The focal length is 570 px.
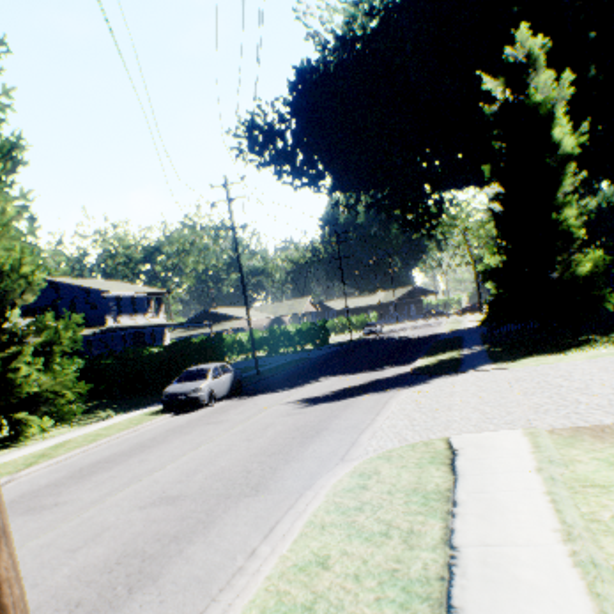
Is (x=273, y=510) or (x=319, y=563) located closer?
(x=319, y=563)

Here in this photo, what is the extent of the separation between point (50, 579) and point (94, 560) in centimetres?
62

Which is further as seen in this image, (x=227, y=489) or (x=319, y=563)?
(x=227, y=489)

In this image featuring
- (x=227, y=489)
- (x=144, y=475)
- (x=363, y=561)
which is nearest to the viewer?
(x=363, y=561)

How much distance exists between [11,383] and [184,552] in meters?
16.0

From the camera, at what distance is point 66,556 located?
757 cm

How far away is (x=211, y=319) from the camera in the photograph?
257ft

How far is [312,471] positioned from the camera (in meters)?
10.2

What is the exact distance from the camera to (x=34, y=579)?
22.6 ft

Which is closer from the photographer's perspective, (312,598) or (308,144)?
(312,598)

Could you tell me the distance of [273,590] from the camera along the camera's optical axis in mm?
5402

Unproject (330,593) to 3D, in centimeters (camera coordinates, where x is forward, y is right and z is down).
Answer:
(515, 22, 281)

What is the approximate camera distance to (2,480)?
1342 cm

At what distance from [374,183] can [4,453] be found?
38.1m

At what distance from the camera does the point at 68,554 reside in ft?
25.0

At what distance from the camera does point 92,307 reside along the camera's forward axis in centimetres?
5016

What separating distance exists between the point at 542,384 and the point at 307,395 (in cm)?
878

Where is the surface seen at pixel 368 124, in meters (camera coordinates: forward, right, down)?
(47.66, 4.86, -13.83)

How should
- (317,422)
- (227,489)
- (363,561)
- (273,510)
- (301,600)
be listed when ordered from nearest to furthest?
1. (301,600)
2. (363,561)
3. (273,510)
4. (227,489)
5. (317,422)

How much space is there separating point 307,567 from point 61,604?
2891 millimetres

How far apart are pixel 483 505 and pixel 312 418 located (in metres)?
9.37

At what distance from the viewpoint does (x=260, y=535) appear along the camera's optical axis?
7339 millimetres

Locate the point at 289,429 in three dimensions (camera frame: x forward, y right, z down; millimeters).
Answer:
(14882, -482, 3348)
